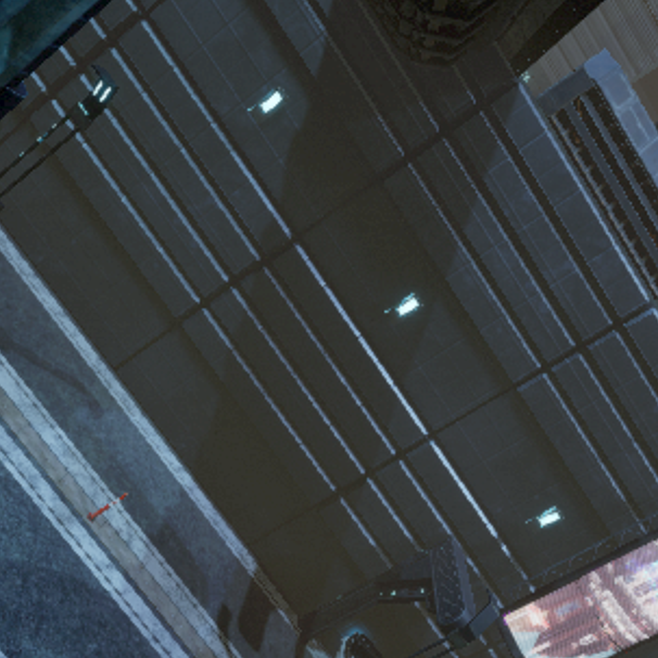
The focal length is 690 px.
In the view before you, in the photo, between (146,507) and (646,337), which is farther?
(646,337)

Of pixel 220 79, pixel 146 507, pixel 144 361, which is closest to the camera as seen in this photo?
pixel 146 507

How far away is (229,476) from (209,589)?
3.38 m

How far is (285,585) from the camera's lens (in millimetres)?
18765

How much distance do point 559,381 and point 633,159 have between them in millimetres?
5270

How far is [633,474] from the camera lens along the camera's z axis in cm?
1725

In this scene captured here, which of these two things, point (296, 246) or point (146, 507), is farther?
point (296, 246)

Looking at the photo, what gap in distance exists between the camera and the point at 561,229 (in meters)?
16.4

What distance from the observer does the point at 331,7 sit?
52.2ft

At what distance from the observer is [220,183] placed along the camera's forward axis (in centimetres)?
1676

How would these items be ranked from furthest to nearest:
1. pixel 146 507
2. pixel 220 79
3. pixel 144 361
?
pixel 144 361 → pixel 220 79 → pixel 146 507

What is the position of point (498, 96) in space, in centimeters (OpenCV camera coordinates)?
(368, -500, 1602)

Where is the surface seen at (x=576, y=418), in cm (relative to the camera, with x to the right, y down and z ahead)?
(609, 228, 1732)

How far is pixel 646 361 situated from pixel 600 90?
6247 millimetres

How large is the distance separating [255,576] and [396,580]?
148 inches

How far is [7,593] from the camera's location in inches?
413

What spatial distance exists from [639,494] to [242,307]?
35.9 feet

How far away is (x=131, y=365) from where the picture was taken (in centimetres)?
1795

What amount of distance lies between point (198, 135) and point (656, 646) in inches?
695

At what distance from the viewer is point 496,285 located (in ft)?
54.9

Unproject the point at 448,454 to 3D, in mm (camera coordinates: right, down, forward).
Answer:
(3071, 3340, 17956)

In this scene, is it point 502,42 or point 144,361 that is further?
point 144,361

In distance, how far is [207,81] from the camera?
1657 centimetres
